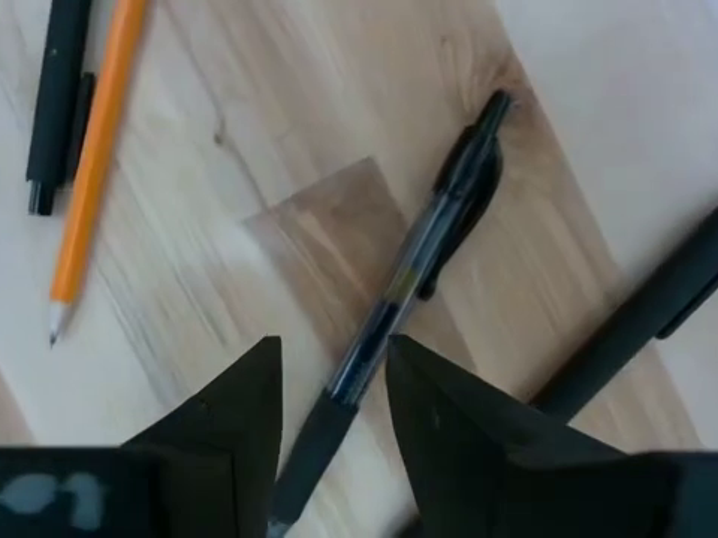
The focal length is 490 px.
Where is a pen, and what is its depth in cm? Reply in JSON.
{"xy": [68, 30], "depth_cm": 13.1}
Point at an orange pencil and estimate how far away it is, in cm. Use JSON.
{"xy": [93, 177], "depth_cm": 13.6}
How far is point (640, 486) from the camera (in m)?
0.039
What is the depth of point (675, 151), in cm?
11.9
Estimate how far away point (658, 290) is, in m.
0.118
